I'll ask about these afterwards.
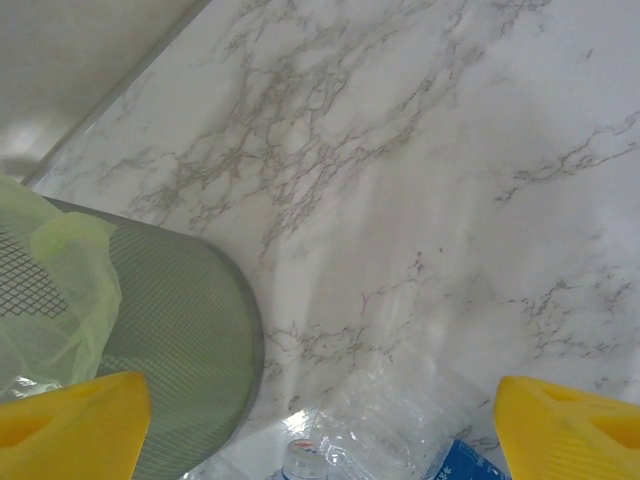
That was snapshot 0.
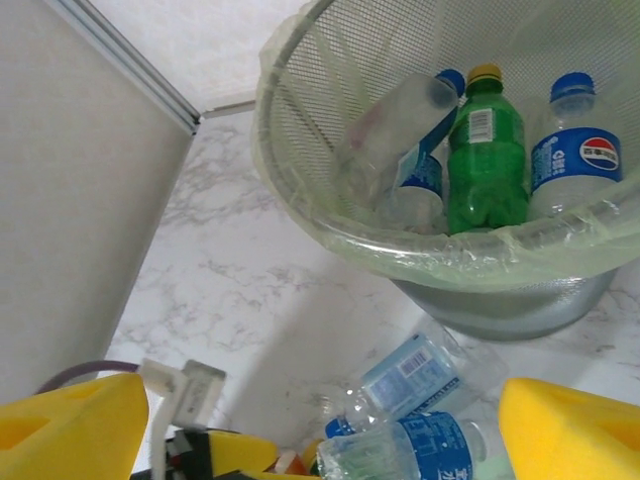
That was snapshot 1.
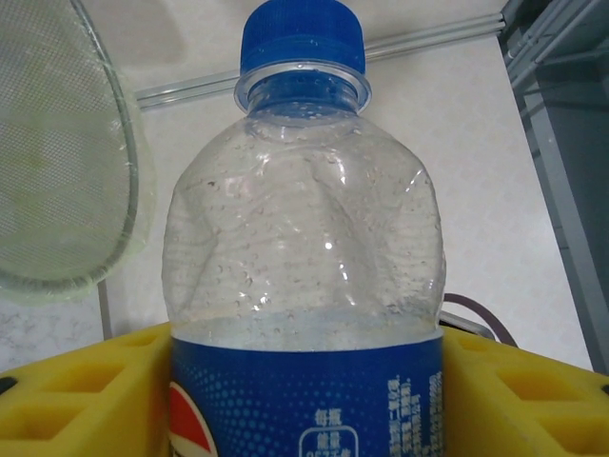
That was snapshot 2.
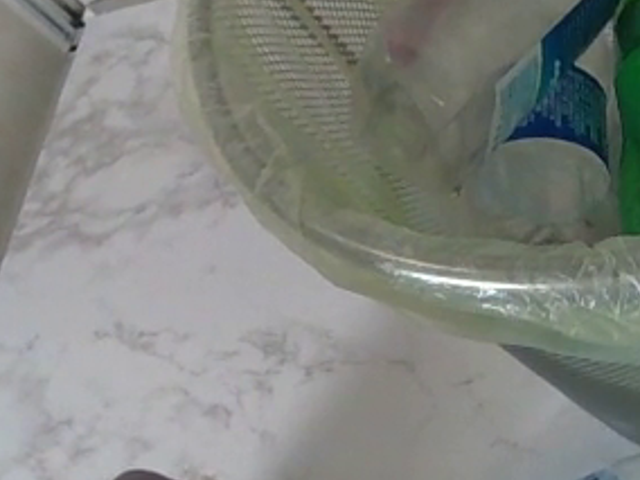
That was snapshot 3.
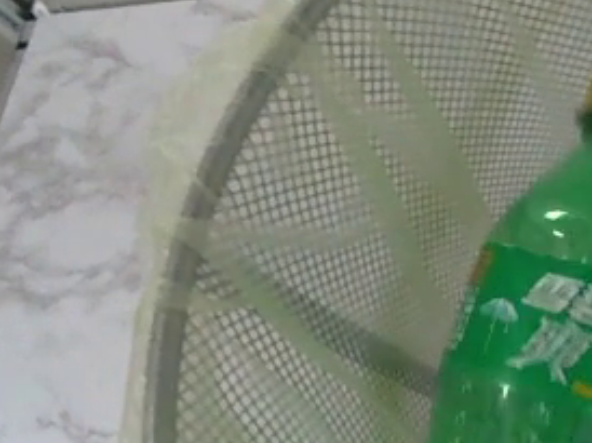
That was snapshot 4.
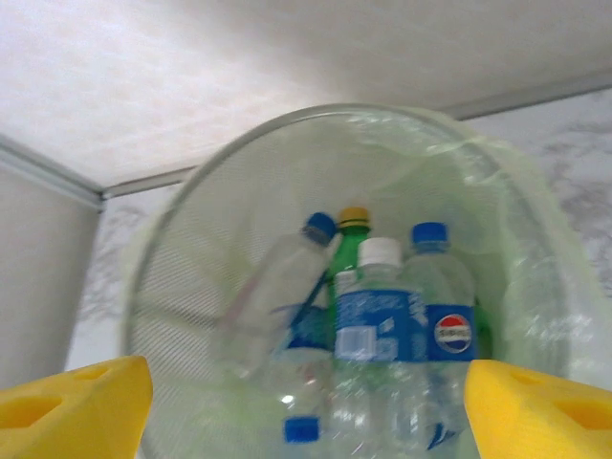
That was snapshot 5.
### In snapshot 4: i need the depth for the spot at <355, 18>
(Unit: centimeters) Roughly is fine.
21 cm

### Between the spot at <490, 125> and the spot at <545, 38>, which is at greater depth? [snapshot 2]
the spot at <545, 38>

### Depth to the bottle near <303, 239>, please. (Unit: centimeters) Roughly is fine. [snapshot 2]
7 cm

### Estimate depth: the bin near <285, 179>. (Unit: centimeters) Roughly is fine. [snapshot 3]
23 cm

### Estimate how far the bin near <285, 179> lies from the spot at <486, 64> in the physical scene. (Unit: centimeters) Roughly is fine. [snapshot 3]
14 cm

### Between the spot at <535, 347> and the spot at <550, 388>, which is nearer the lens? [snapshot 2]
the spot at <550, 388>

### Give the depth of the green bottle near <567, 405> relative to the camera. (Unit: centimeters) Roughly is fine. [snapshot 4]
16 cm

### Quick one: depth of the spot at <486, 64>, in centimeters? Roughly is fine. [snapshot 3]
34 cm

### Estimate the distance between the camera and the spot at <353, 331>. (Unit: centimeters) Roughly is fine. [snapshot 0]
31 cm

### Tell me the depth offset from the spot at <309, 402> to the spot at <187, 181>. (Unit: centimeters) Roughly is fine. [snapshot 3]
15 cm

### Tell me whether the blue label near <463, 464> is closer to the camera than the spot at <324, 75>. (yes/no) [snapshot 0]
yes

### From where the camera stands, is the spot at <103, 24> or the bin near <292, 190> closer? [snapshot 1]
the bin near <292, 190>

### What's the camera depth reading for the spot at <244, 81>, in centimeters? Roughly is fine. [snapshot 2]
9 cm

